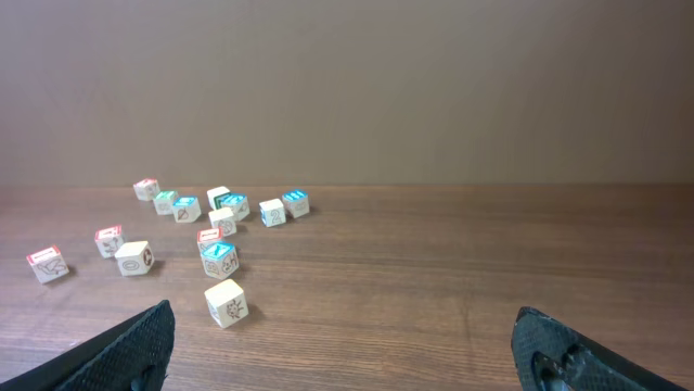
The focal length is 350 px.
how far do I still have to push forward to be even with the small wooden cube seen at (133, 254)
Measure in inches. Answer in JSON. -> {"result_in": 11.1}
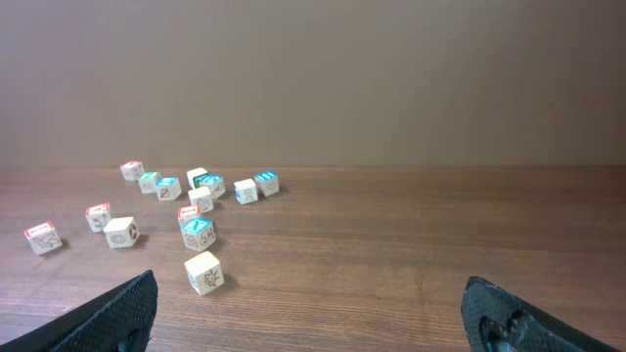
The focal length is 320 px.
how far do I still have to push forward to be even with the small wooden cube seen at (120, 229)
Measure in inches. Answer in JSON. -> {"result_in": 11.1}
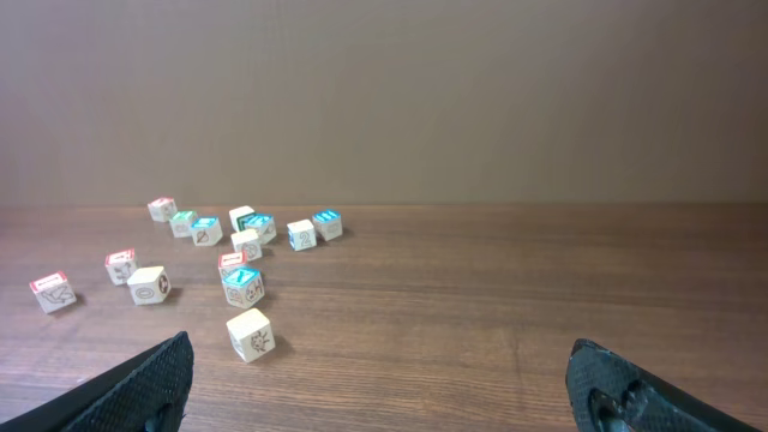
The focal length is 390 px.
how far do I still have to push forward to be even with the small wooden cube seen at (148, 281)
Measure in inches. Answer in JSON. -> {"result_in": 11.1}
